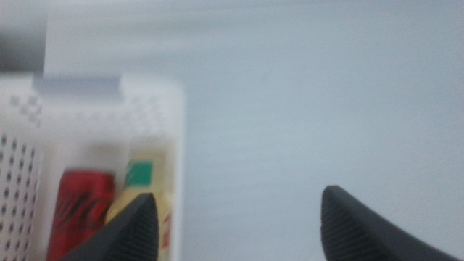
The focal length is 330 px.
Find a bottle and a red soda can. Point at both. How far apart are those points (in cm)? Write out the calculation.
Bottle: at (147, 176), depth ≈ 34.6 cm
Red soda can: at (85, 192), depth ≈ 33.0 cm
Offset across the image ≈ 5.8 cm
Depth offset = 34.6 - 33.0 = 1.6 cm
Straight-line distance = √(offset across the image² + depth offset²) = √(5.8² + 1.6²) = 6.0 cm
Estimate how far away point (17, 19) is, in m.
0.486
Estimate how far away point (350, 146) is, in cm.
43.3
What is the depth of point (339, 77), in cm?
47.0
